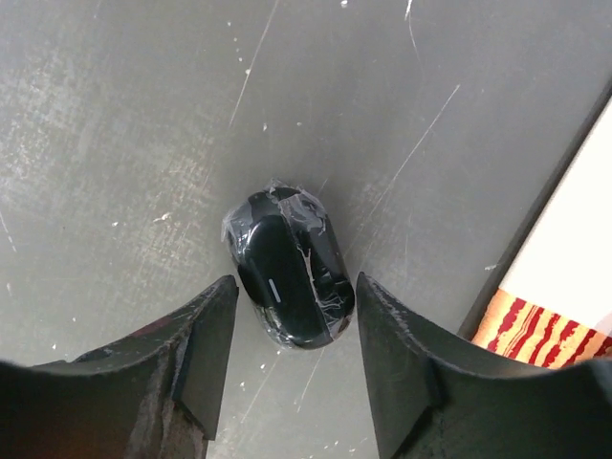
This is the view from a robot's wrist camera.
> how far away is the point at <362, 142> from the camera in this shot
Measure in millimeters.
149 millimeters
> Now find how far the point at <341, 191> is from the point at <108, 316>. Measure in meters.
0.113 meters
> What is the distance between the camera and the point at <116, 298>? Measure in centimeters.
15.8 centimeters
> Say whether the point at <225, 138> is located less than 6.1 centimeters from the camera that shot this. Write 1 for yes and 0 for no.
0
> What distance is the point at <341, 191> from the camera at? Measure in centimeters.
15.4 centimeters
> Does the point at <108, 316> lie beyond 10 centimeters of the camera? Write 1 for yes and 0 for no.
1
